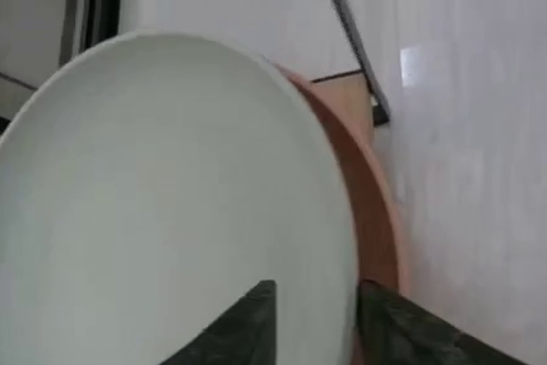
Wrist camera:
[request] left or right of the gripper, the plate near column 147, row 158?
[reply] Left.
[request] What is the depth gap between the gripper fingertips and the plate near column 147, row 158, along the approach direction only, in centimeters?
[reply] 6.8 cm.
